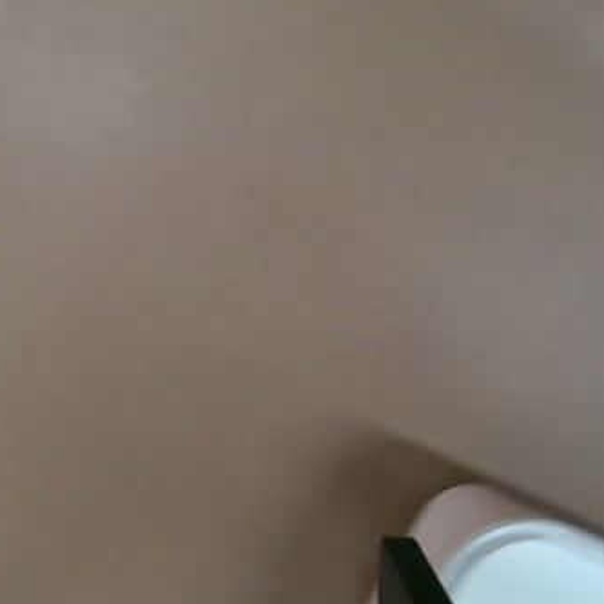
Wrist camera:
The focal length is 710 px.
which way to nudge the arm for the spot @ (572, 590), left or right
Format: JSON -> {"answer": "right"}
Ignoring left-right and up-down, how far ahead of the fingers along the gripper's axis is the spot @ (572, 590) (millimetres)? A rough figure will do. Format: JSON -> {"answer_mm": 302}
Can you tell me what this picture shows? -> It shows a mostly bare, brownish surface with a pinkish, rounded object with a white top in the bottom right corner, next to a dark piece that is probably part of the gripper.
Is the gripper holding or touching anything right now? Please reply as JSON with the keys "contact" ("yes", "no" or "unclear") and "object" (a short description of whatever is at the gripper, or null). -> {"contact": "unclear", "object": "pinkish round object with a white top"}
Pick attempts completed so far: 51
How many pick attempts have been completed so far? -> So far, 51 pick attempts have been completed.
